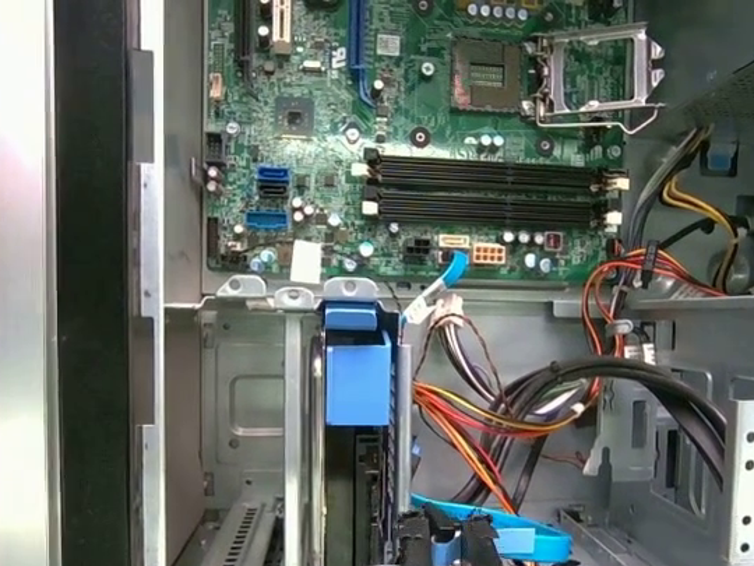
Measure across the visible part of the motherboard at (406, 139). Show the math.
True size ≈ 24.5 cm
Opposite edges: (204, 138), (622, 142)
Apparent size = √((622 − 204)² + (142 − 138)²) = 418 px
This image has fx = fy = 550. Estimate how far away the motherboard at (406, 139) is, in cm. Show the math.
Depth = focal length × true size ÷ apparent size = 550 × 24.5 ÷ 418 = 32.2 cm
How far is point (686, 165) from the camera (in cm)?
32.3
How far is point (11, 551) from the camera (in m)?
0.153
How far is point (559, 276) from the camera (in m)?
0.337
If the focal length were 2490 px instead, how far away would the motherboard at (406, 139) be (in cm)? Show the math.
Depth = focal length × true size ÷ apparent size = 2490 × 24.5 ÷ 418 = 145.9 cm
